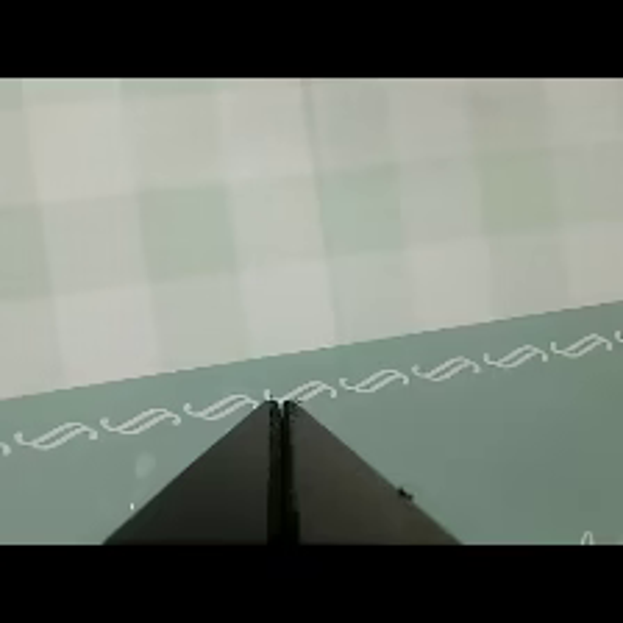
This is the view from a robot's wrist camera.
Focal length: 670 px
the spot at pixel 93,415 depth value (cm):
27.9
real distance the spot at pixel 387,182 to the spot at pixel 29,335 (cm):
16.9
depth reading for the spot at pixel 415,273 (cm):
30.6
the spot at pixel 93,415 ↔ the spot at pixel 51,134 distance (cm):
11.9
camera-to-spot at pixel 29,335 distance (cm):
27.5
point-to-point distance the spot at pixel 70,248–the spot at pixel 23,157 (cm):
4.2
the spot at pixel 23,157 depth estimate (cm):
27.6
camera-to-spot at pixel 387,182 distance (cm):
30.4
